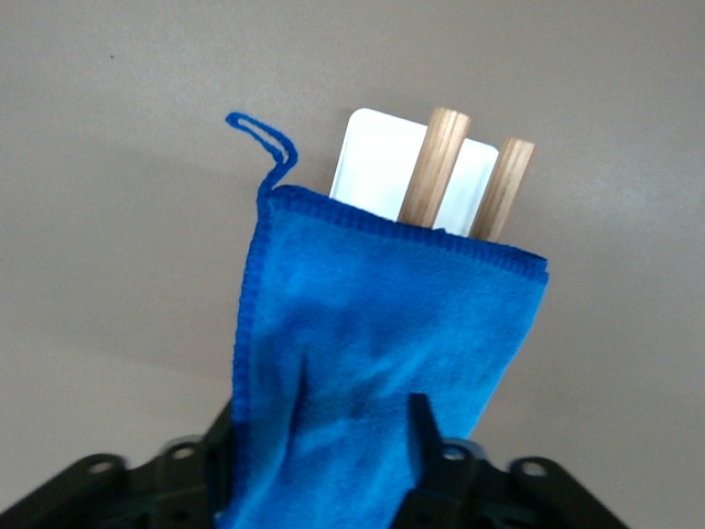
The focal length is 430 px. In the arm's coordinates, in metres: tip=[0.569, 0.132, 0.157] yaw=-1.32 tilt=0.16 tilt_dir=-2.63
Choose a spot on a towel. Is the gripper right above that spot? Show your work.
Towel: pixel (368, 311)
Going straight down, the gripper lands at: (329, 430)
Error right in the image ≈ 0.015 m
Error up in the image ≈ 0.052 m
Image right, in the arm's axes = (cos(yaw), sin(yaw)) = (cos(-1.32), sin(-1.32)) = (0.248, -0.969)
Image up, in the arm's axes = (-sin(yaw), cos(yaw)) = (0.969, 0.248)
Move = error right * image right + error up * image up = 0.015 * (0.248, -0.969) + 0.052 * (0.969, 0.248) = (0.054, -0.002) m
New position = tip + move = (0.569, 0.132) + (0.054, -0.002) = (0.623, 0.130) m
Length of the move = sqrt(0.054^2 + (-0.002)^2) = 0.054 m
Lined up (within 0.02 m)? 0.054 >= 0.02, so no
